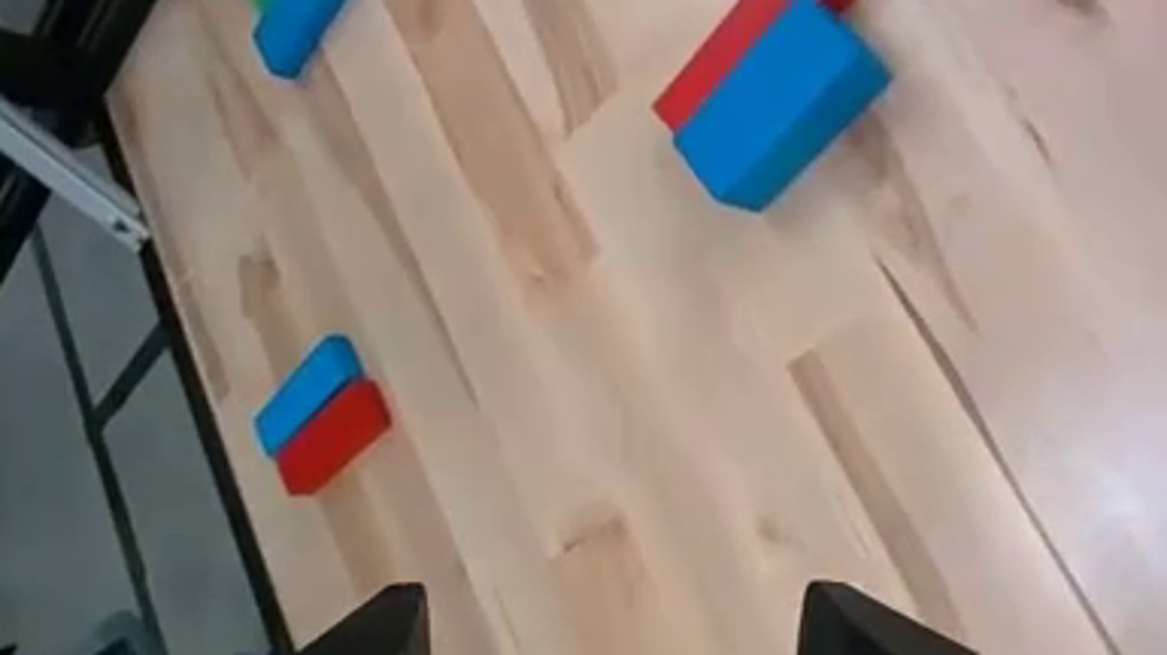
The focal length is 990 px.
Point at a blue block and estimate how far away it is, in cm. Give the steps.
Location: (807, 77)
Opposite edges: (703, 181), (853, 31)
Size in pixels = sqrt((853 - 703)^2 + (181 - 31)^2) = 212 px
Physical size ≈ 6.1 cm
Depth = focal length * physical size / size in pixels = 990 * 6.1 / 212 = 28.5 cm
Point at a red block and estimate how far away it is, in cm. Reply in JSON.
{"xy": [356, 416], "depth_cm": 46.8}
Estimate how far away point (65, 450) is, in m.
2.60
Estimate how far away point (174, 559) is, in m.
2.23
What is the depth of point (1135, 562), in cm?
27.0
